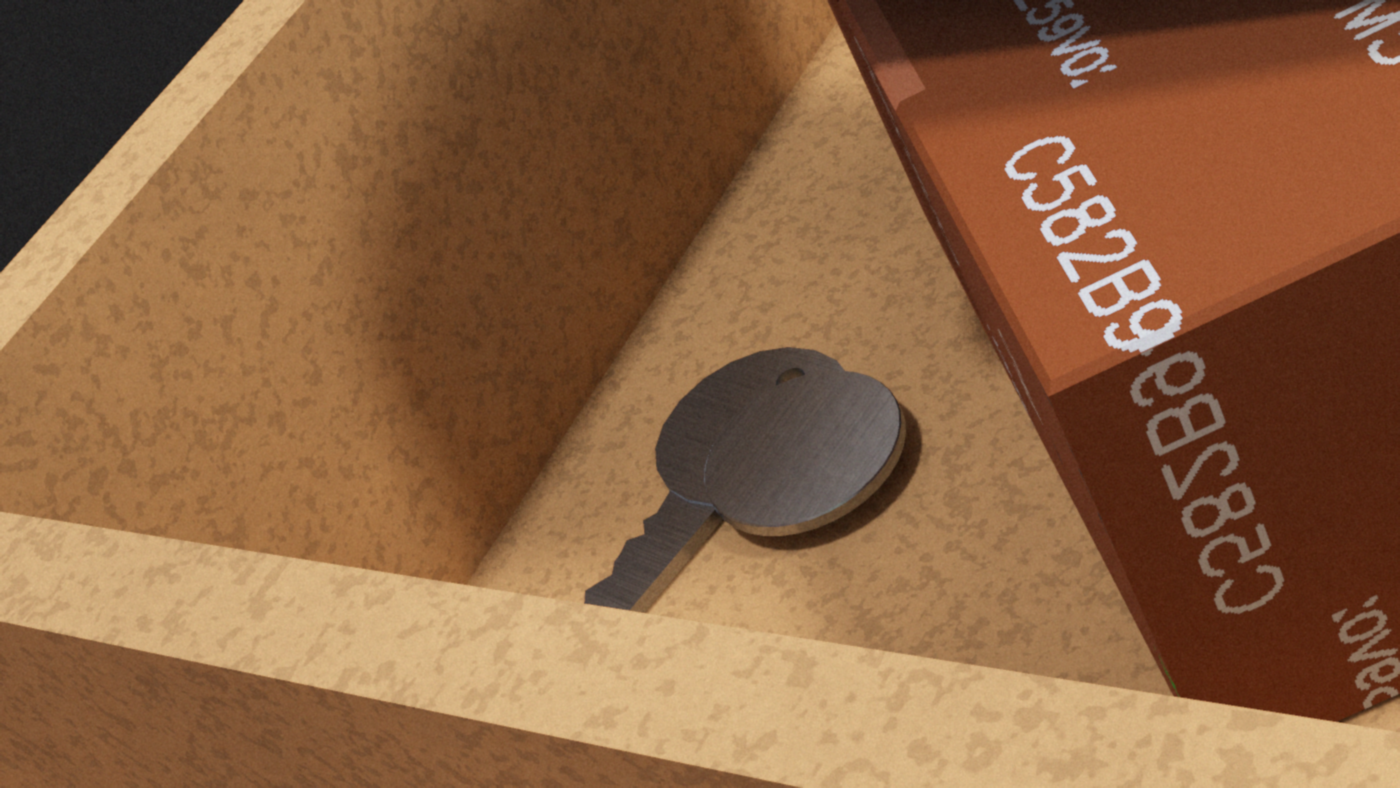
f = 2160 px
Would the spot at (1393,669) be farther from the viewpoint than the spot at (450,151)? no
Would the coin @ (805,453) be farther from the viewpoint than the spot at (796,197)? no
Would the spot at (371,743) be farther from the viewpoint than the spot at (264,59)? no
